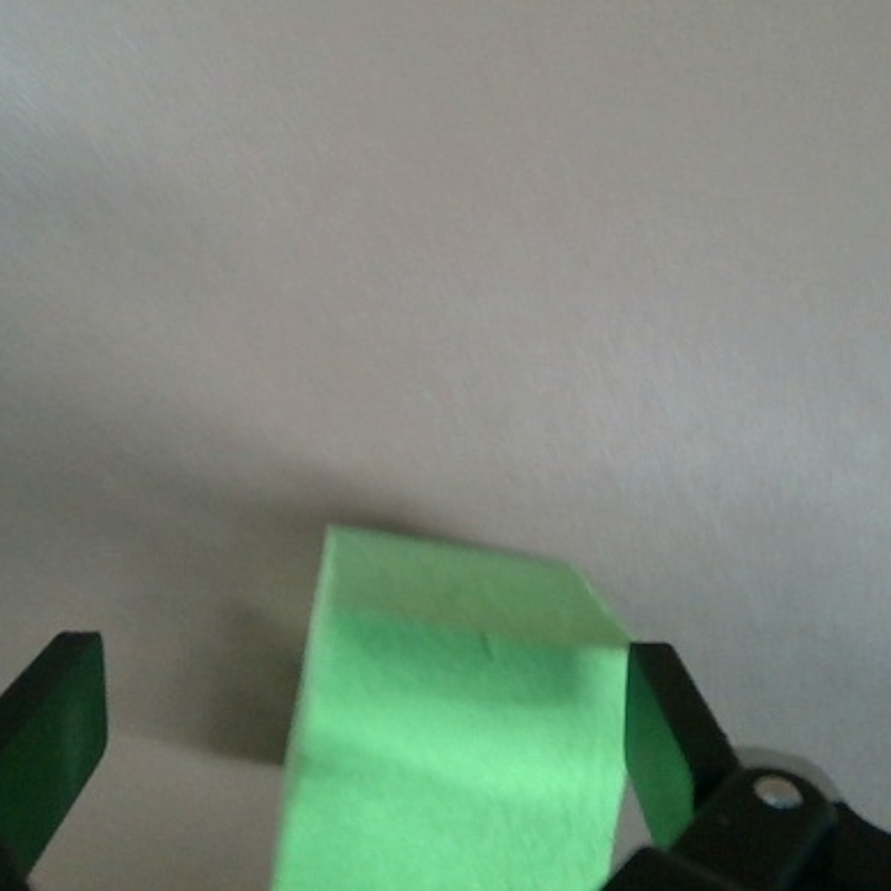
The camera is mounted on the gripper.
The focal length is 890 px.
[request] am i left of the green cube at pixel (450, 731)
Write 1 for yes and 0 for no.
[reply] 1
